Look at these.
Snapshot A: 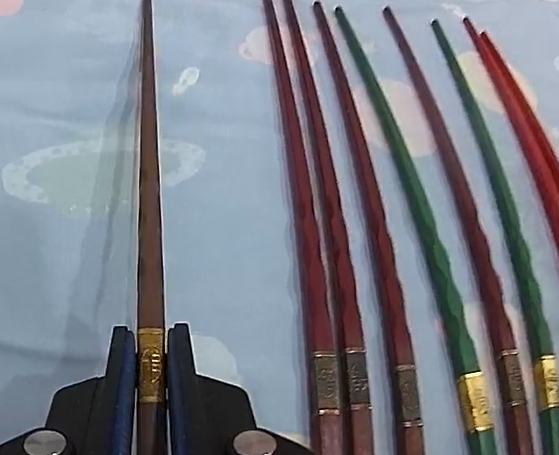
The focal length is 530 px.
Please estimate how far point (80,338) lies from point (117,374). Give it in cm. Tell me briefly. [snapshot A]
Point (80,338) and point (117,374) sit about 6.2cm from each other.

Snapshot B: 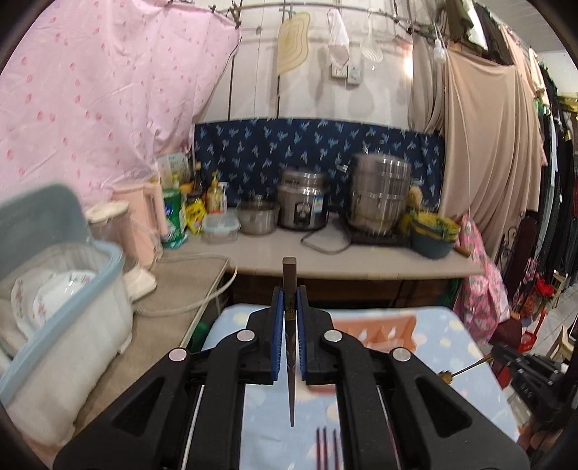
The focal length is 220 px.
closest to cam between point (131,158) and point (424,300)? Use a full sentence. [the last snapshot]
Of point (424,300) and point (131,158), the one nearer the lens is point (131,158).

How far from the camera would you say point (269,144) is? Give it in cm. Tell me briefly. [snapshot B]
From the lens, point (269,144) is about 111.3cm away.

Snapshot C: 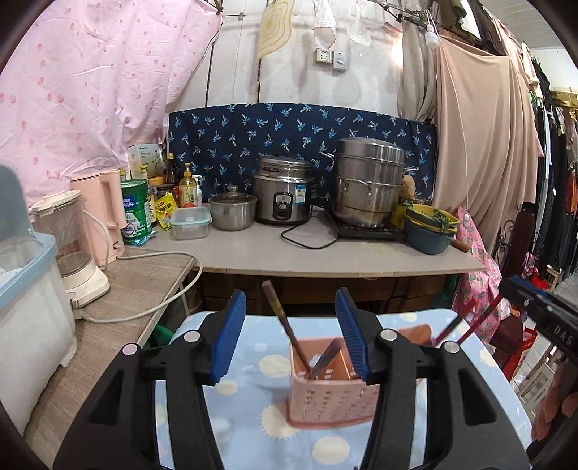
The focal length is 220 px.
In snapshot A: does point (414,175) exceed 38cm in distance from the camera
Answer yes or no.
No.

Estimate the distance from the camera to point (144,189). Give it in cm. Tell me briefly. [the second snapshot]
The z-distance from the camera to point (144,189) is 53.0cm.

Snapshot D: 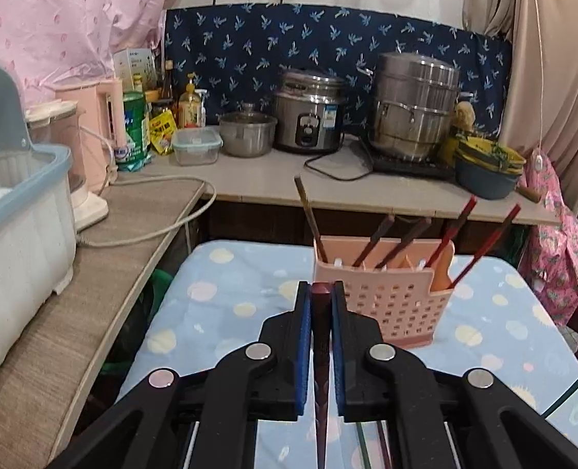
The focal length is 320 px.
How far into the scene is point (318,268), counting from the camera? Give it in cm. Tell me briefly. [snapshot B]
The camera depth at point (318,268) is 71.4cm.

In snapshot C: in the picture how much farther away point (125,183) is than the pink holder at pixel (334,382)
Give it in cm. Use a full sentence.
Along the optical axis, point (125,183) is offset behind the pink holder at pixel (334,382) by 40.4cm.

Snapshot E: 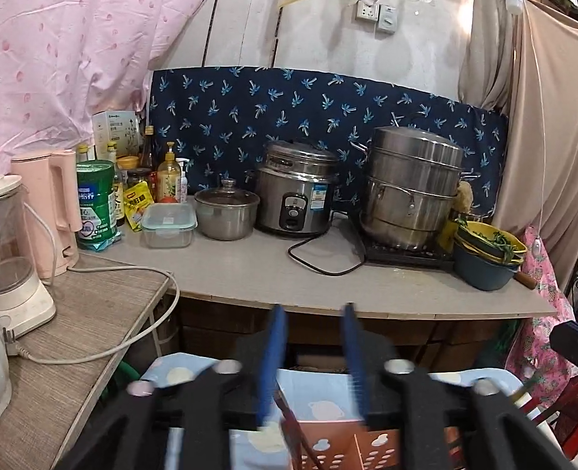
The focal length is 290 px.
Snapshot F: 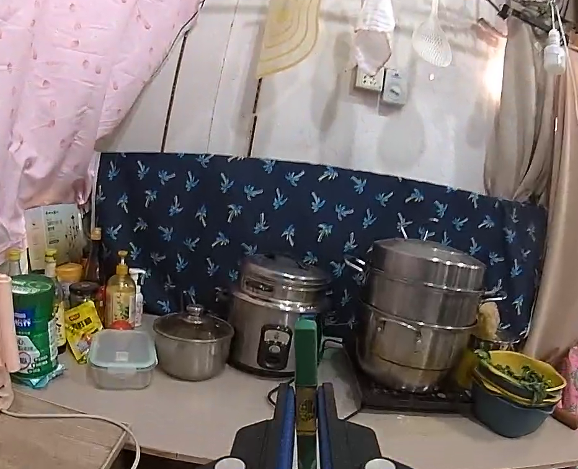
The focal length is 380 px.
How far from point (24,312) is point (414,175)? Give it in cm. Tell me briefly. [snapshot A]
The distance of point (414,175) from point (24,312) is about 15.5cm.

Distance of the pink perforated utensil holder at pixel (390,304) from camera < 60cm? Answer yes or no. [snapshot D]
Yes.

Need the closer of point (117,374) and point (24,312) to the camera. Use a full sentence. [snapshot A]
From the camera's viewpoint, the closer of point (117,374) and point (24,312) is point (117,374).

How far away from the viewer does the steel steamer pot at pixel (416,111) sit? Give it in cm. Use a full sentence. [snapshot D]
The steel steamer pot at pixel (416,111) has a depth from the camera of 79.7cm.

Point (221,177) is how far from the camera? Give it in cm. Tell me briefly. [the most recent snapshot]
Along the camera's viewing axis, point (221,177) is 109.9cm out.

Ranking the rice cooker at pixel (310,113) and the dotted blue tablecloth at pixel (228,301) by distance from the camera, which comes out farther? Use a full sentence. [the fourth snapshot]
Comparing how far the rice cooker at pixel (310,113) and the dotted blue tablecloth at pixel (228,301) are from the camera, the farther is the rice cooker.

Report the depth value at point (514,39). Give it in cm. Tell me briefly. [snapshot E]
The estimated depth of point (514,39) from the camera is 71.7cm.

